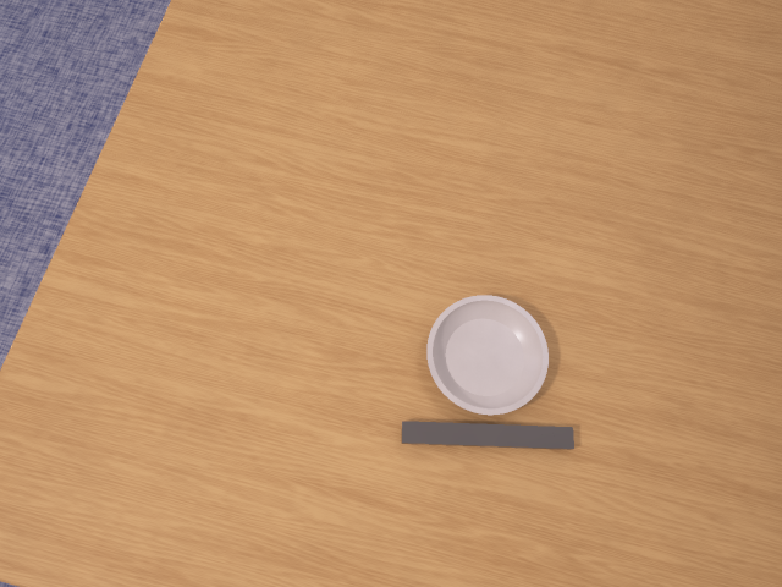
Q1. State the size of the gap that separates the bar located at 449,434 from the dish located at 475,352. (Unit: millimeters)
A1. 8

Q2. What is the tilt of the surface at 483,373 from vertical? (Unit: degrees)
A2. 90

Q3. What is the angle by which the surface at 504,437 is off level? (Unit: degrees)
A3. 0

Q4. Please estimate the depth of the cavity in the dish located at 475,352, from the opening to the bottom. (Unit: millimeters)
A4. 13

